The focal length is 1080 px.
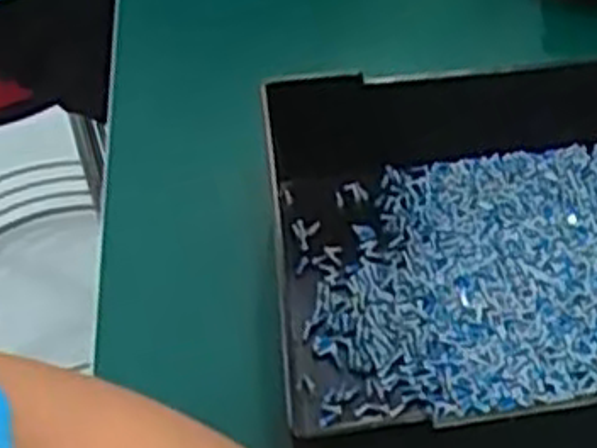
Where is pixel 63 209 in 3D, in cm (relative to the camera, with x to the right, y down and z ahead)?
(-30.4, -2.0, 145.7)

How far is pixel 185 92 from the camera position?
3.628 ft

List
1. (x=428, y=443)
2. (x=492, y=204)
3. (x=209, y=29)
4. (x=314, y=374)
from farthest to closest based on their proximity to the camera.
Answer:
(x=209, y=29) > (x=492, y=204) > (x=314, y=374) > (x=428, y=443)

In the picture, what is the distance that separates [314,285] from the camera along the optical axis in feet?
1.334

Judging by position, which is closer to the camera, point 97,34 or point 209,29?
point 97,34

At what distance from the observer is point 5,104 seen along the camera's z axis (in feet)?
3.128

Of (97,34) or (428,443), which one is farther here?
(97,34)

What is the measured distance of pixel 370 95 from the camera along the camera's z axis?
41.5 centimetres

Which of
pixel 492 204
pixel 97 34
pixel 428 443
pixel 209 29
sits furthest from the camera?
pixel 209 29

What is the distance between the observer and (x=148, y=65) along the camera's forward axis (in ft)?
3.436

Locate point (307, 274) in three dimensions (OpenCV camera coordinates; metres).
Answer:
(0.004, 0.019, 0.412)

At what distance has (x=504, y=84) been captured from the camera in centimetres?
42.4

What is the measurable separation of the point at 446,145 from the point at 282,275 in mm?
87

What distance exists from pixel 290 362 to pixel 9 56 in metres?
0.587

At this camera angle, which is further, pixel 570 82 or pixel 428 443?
pixel 570 82

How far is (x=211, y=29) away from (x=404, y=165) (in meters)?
0.549

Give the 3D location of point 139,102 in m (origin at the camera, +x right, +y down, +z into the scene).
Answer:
(-0.165, -0.128, 1.158)

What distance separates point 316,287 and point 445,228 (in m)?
0.056

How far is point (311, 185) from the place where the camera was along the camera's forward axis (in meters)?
0.441

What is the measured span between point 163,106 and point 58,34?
1.024 ft

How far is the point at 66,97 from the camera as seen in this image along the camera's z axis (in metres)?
0.930

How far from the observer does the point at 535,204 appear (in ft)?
1.382

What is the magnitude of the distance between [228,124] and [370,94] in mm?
736
